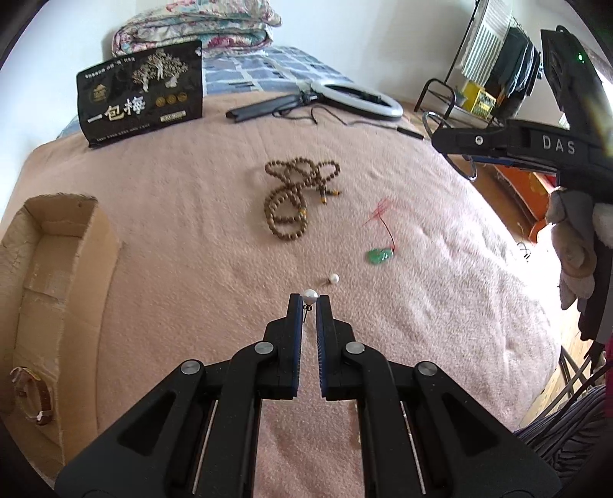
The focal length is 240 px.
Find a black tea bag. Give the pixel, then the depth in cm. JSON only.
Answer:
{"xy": [140, 97], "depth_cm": 26.3}

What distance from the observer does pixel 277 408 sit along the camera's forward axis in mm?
143

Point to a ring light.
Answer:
(356, 100)

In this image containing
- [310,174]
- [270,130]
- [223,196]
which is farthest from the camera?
[270,130]

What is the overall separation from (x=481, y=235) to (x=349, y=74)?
5.569 ft

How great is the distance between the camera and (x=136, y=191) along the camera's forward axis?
23.4cm

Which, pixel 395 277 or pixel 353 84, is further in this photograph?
pixel 353 84

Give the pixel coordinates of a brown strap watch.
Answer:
(34, 394)

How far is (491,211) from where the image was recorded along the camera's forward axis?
371 millimetres

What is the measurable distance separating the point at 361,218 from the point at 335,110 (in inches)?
12.62

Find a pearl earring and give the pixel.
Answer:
(309, 295)

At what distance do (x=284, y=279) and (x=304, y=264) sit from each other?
0.026 meters

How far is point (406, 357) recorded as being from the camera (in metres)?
0.183

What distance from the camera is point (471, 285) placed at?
24.8 centimetres

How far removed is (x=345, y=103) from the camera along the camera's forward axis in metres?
0.453

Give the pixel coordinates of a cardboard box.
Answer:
(57, 290)

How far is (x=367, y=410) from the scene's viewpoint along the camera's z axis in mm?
48

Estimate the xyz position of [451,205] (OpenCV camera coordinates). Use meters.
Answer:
(0.238, -0.060, 0.337)

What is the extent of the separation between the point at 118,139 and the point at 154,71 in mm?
134

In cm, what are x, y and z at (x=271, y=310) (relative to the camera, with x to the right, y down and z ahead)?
(-3.0, 5.7, 19.0)

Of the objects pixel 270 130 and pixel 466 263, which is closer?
pixel 466 263

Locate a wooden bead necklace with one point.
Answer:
(295,199)

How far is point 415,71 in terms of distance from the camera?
151.6 centimetres
